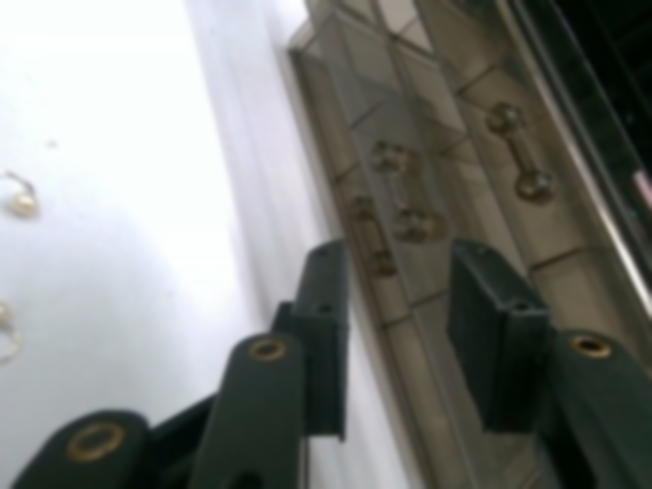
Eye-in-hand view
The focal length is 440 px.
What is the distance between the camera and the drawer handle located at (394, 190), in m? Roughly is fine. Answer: approximately 0.18 m
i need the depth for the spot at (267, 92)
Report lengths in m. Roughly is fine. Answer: approximately 0.21 m
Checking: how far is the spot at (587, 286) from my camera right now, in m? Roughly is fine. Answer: approximately 0.13 m
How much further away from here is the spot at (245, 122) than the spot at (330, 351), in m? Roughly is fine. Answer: approximately 0.11 m
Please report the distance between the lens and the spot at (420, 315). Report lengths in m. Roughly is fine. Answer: approximately 0.17 m
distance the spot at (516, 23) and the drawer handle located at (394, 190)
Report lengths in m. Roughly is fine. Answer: approximately 0.07 m
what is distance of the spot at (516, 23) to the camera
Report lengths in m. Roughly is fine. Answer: approximately 0.15 m
